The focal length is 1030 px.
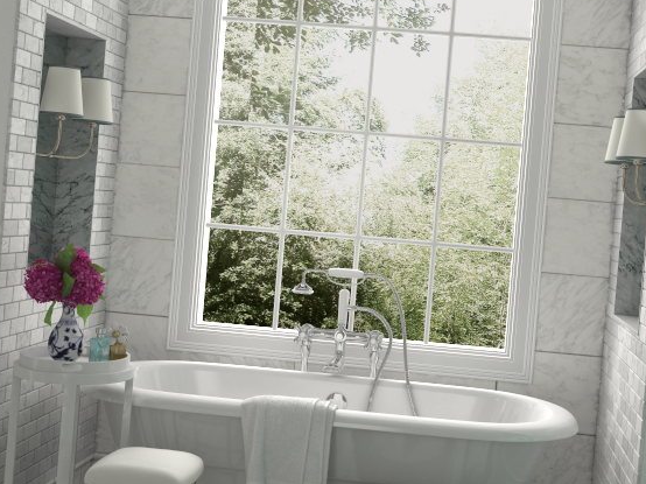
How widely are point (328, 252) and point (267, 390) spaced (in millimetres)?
5436

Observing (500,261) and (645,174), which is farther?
(500,261)

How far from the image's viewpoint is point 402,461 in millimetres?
4078

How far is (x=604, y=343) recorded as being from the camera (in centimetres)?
494

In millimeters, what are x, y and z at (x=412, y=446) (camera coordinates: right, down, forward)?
(351, 800, 4055)

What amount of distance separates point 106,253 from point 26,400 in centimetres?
102

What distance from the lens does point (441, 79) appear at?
10074mm

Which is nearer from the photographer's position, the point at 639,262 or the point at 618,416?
the point at 618,416

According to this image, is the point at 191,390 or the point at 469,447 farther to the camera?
the point at 191,390

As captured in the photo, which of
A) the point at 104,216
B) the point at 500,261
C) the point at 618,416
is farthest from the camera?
the point at 500,261

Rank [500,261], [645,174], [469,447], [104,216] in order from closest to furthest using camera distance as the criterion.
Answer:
[469,447] < [645,174] < [104,216] < [500,261]

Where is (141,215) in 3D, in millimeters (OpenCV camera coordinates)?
(-908, -136, 5269)

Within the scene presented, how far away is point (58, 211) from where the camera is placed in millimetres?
5038

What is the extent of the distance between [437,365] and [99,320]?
1.70 m

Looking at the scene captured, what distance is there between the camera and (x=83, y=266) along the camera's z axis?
13.4 ft

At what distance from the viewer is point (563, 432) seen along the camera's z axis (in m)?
4.10

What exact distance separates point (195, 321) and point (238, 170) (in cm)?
526

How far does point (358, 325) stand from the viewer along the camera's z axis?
10272 millimetres

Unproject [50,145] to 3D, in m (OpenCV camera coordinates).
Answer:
(-1.27, -0.45, 4.93)

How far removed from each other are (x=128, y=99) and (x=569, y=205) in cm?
226

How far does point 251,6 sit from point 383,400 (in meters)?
6.39

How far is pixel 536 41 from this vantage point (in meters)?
4.95

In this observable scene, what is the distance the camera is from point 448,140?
506 cm
